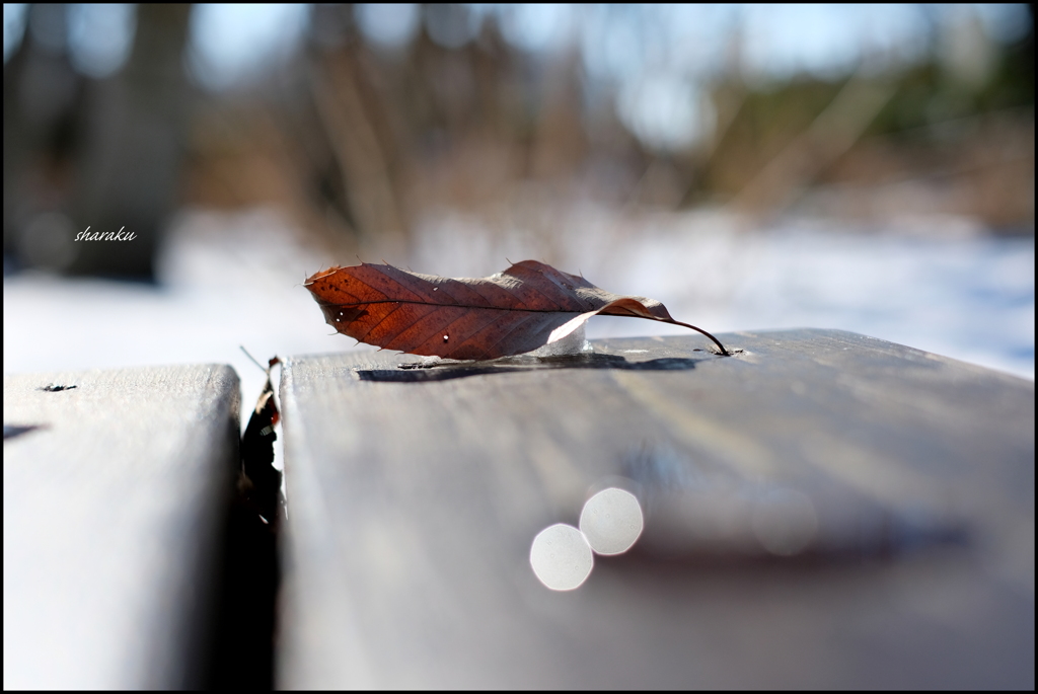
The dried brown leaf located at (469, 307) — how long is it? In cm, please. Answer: 11.0
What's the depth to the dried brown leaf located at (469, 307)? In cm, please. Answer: 30.7
